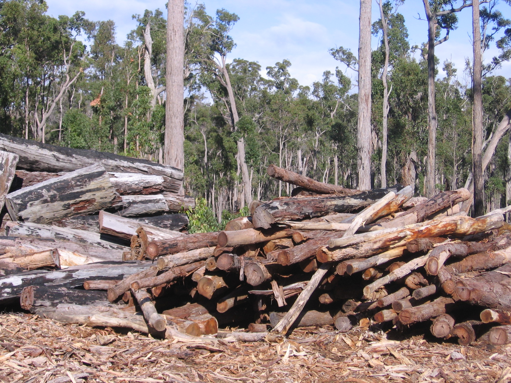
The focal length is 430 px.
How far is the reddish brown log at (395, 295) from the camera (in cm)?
484.8
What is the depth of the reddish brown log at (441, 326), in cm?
446.9
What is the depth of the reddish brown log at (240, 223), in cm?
516.0
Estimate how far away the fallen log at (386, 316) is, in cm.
473.8
